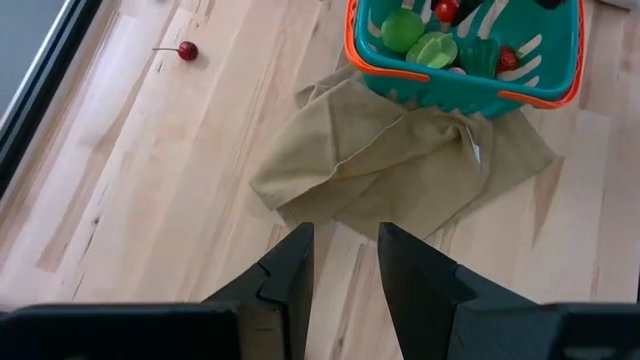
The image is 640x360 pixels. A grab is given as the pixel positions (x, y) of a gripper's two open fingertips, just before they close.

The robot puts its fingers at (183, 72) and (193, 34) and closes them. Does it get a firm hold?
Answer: Yes

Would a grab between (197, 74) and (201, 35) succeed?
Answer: No

